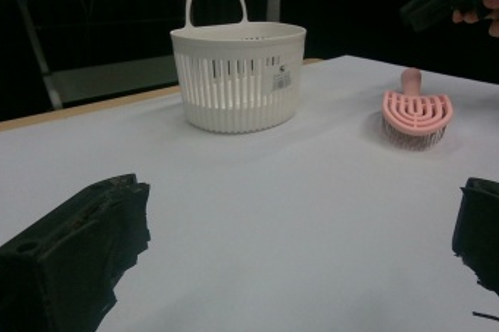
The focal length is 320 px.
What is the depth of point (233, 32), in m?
0.407
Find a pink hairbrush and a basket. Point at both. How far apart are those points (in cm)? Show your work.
Pink hairbrush: pixel (417, 114), depth ≈ 34.4 cm
Basket: pixel (239, 59), depth ≈ 31.5 cm
Offset across the image ≈ 19.8 cm
Depth offset = 34.4 - 31.5 = 2.9 cm
Straight-line distance = sqrt(offset across the image^2 + depth offset^2) = sqrt(19.8^2 + 2.9^2) = 20.0 cm
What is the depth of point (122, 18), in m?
1.649
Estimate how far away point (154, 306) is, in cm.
17.5
